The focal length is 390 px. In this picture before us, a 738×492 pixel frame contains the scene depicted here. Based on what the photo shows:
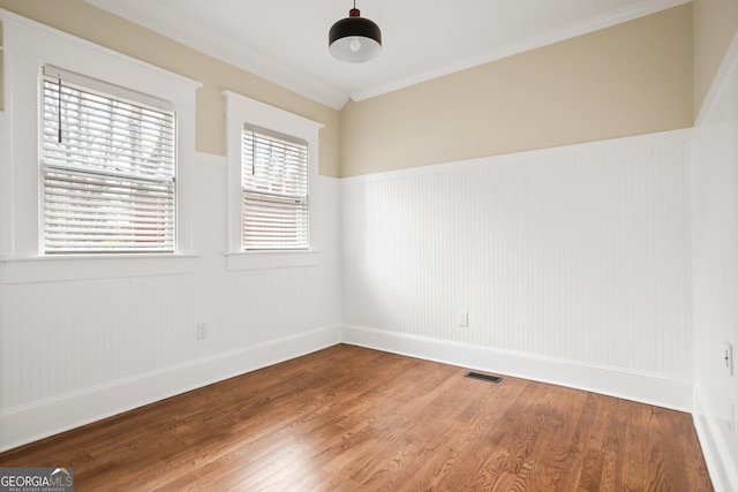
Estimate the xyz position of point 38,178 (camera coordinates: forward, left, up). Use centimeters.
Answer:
(226, 191, 39)

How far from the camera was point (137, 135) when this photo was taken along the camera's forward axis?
2701mm

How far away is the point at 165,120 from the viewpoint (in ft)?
9.37

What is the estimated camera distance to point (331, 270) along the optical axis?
4305 millimetres

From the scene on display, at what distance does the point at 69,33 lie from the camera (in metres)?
2.37

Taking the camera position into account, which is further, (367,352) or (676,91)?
(367,352)

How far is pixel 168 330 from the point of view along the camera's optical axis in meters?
2.85

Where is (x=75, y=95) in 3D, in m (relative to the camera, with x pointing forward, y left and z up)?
(2.40, 1.81, 0.93)

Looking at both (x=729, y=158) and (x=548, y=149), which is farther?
(x=548, y=149)

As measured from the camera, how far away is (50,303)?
2.29 meters

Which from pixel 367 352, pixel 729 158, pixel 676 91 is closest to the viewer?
pixel 729 158

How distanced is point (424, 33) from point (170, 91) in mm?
1978

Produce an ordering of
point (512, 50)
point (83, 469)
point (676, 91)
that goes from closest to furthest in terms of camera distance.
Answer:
point (83, 469), point (676, 91), point (512, 50)

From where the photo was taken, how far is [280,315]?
3.71m

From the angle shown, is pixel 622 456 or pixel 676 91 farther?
pixel 676 91

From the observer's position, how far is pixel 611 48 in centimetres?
286

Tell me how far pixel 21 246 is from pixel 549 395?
137 inches

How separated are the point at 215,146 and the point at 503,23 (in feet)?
7.98

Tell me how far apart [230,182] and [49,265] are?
4.51 ft

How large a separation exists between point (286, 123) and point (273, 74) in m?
0.45

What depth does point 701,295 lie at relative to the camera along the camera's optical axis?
2.27 metres

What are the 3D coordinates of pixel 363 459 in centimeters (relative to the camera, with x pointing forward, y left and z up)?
(201, 3, -109)

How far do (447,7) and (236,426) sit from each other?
122 inches
